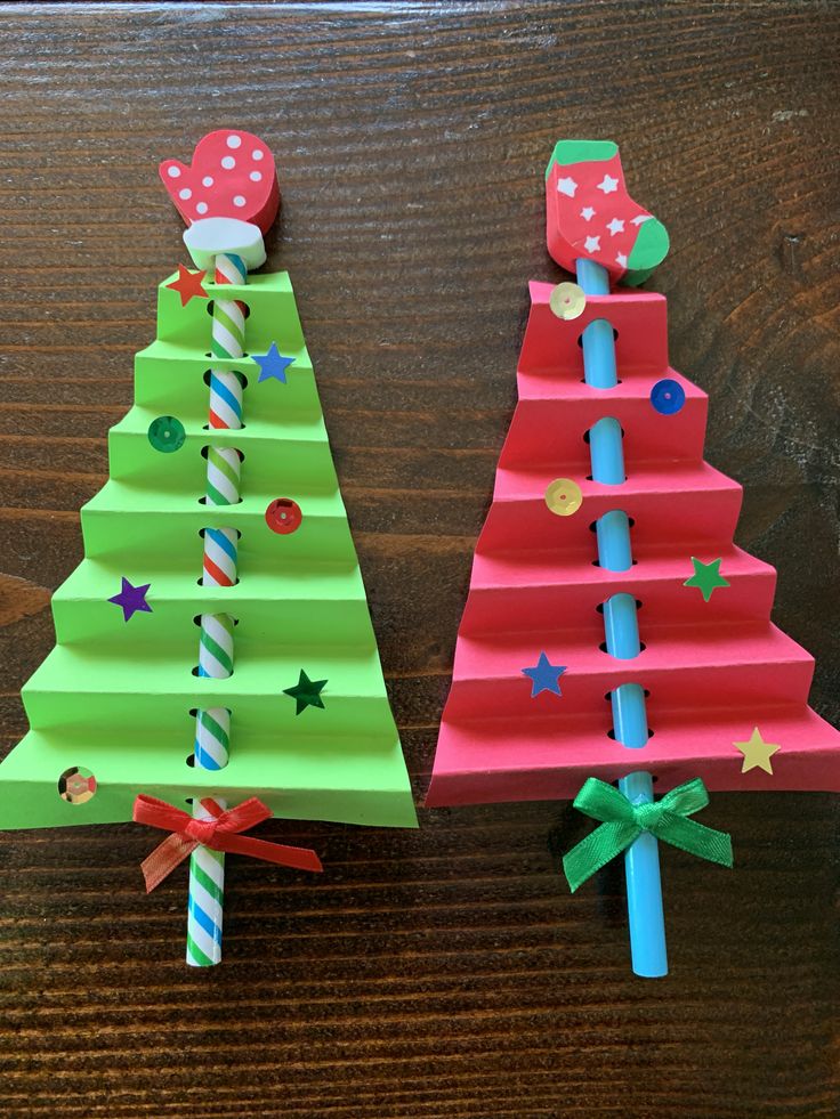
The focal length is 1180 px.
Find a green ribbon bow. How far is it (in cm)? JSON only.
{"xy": [638, 822], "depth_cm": 25.4}
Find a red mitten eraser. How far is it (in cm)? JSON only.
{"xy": [225, 180], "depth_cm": 28.7}
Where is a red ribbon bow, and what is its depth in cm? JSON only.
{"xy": [211, 836], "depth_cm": 24.8}
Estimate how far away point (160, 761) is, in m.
0.254
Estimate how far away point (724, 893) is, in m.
0.277
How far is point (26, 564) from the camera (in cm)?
28.1
